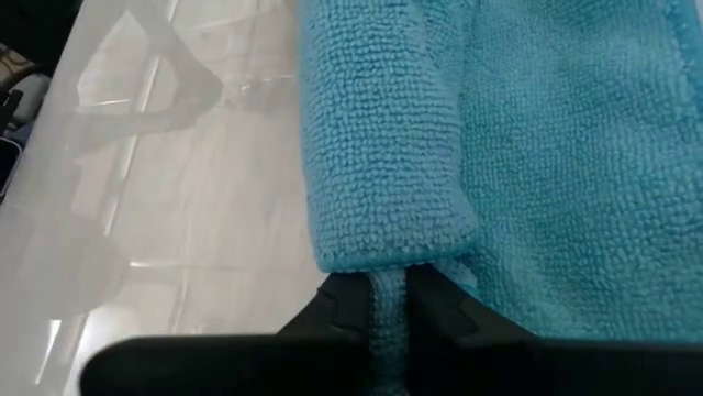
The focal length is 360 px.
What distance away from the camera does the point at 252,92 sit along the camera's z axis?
6.78 inches

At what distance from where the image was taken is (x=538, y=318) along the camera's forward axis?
0.10m

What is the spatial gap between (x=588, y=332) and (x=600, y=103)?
0.228 ft

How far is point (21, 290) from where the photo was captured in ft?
0.65

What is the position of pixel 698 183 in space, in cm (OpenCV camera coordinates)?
(8.9, -0.4, 9.0)

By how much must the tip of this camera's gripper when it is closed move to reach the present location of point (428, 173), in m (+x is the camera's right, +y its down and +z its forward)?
(0.010, -0.025, -0.017)

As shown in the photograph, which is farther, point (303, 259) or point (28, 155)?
point (28, 155)

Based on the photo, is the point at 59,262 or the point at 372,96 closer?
the point at 372,96

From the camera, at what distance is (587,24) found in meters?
0.12

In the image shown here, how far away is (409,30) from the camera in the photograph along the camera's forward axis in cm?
10.1

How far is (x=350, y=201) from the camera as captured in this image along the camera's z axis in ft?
0.29

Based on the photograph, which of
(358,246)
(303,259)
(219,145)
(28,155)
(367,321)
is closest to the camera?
(367,321)

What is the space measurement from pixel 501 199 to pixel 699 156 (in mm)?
49

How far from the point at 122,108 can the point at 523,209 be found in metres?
0.23

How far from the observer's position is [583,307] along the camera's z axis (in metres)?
0.10

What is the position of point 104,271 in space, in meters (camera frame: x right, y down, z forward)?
(-0.124, 0.036, 0.178)

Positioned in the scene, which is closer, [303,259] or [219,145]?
[303,259]

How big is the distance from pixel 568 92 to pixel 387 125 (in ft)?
0.23

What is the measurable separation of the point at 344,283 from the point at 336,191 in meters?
0.02

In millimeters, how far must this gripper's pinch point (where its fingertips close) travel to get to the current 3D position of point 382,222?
27

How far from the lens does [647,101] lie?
0.340 ft

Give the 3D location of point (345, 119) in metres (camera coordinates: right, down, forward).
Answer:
(-0.001, -0.021, 0.094)

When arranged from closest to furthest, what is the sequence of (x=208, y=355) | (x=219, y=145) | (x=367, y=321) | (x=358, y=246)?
(x=208, y=355)
(x=367, y=321)
(x=358, y=246)
(x=219, y=145)

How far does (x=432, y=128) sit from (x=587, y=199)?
0.05 m

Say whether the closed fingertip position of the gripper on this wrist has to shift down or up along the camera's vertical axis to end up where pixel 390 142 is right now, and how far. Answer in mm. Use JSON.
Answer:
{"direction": "up", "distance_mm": 33}

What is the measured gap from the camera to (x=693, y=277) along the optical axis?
0.288 ft

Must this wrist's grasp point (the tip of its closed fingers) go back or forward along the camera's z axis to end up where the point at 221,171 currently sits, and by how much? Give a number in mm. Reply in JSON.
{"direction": "forward", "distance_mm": 57}
